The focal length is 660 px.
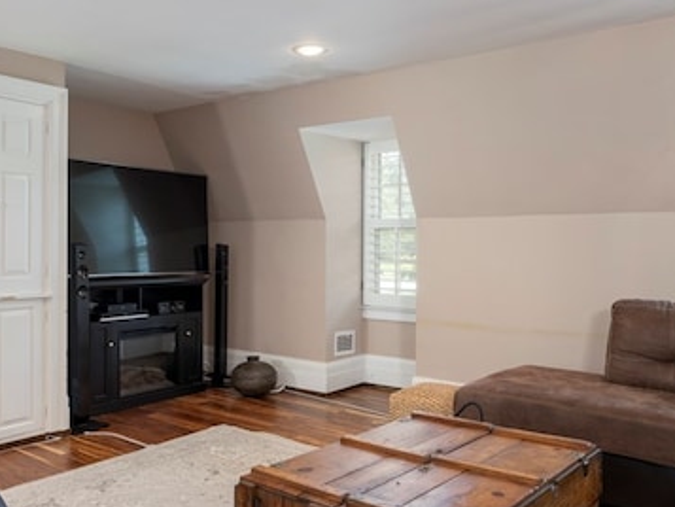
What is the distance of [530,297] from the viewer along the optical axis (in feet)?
14.3

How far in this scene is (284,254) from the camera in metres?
5.43

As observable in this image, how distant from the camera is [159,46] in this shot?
3570mm

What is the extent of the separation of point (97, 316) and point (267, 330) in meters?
1.56

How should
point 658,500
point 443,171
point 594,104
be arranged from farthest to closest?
1. point 443,171
2. point 594,104
3. point 658,500

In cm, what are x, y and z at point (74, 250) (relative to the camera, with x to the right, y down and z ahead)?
(-169, -2, 404)

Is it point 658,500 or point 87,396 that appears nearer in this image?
point 658,500

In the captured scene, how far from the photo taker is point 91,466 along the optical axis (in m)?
3.29

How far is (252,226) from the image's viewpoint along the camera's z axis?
5603mm

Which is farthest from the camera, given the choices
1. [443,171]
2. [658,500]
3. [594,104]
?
[443,171]

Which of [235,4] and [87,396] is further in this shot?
[87,396]

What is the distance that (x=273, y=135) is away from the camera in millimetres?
4958

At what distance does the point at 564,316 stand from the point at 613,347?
25.3 inches

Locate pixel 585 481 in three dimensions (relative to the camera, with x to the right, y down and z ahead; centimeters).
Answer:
(80, 75, 231)

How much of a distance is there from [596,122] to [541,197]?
0.60m

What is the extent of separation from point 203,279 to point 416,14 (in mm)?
2846

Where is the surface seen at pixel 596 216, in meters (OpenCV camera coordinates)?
(1.52, -0.22, 4.16)

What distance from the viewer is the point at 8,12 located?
2.97 meters

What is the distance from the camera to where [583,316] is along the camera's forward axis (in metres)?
4.18

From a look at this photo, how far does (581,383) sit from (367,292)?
2.34 metres

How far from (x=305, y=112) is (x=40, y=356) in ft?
7.98

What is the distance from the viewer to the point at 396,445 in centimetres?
237

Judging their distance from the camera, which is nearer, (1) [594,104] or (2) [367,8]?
(2) [367,8]
